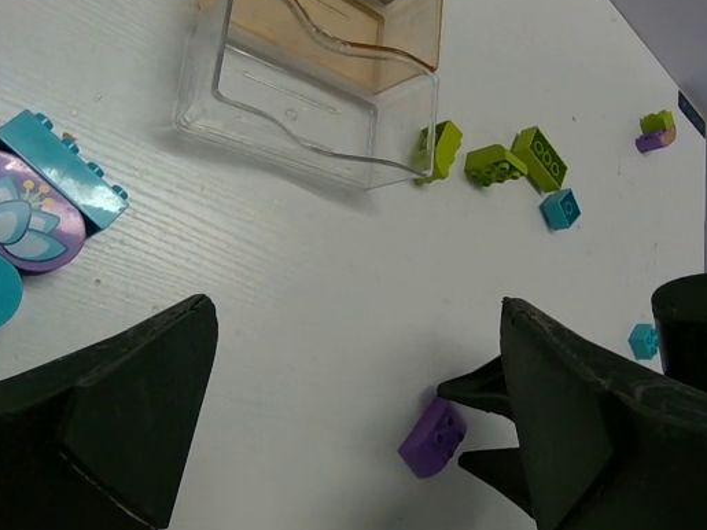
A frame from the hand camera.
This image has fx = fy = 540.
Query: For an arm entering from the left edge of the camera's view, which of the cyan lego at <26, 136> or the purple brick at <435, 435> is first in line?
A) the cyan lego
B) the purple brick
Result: A) the cyan lego
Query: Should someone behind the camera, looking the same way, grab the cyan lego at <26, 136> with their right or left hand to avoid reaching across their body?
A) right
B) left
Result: B) left
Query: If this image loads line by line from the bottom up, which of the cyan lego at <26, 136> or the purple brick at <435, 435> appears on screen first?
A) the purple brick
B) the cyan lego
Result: A) the purple brick
